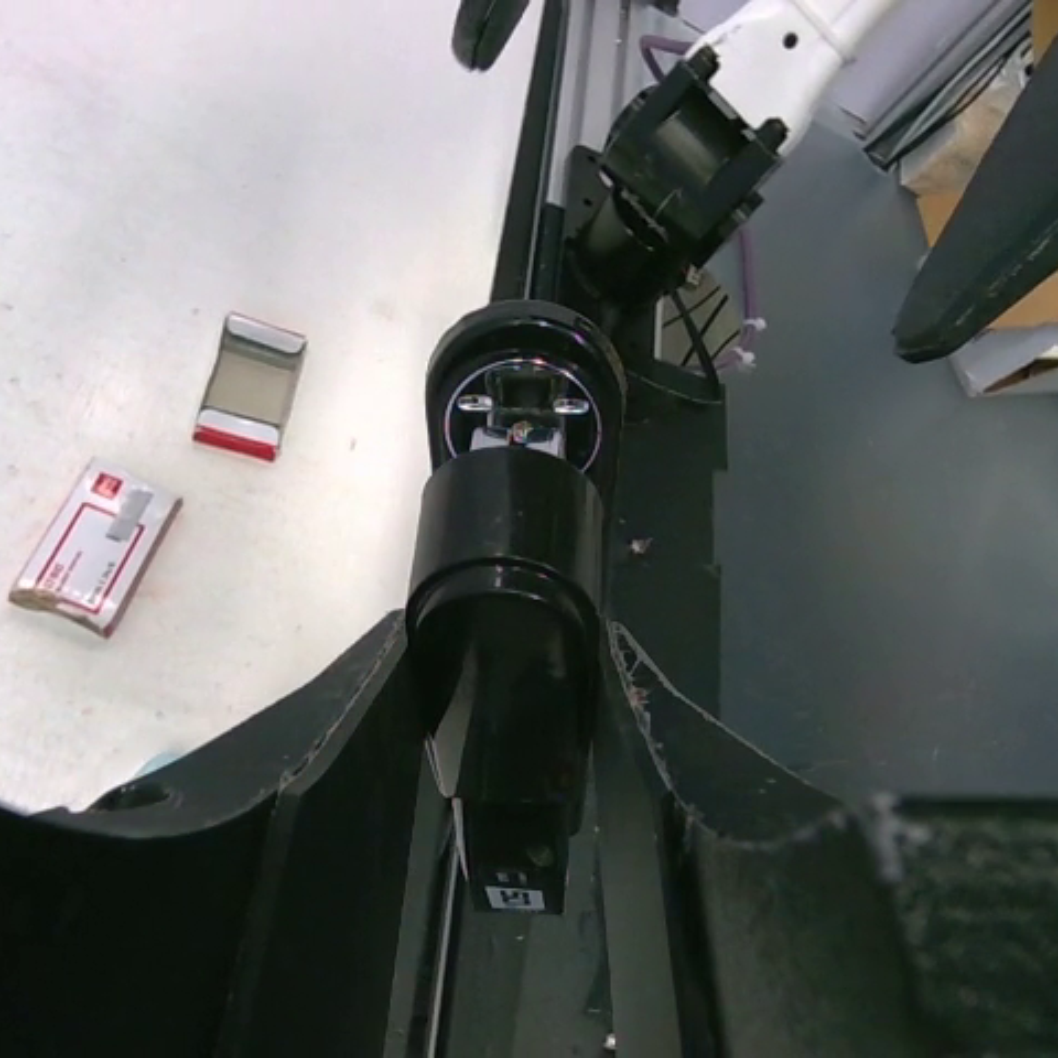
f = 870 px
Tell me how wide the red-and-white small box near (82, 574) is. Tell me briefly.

About 41 millimetres.

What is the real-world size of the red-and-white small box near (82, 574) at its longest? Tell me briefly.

Best guess, 64 millimetres.

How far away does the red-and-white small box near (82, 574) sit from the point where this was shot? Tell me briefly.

About 351 millimetres.

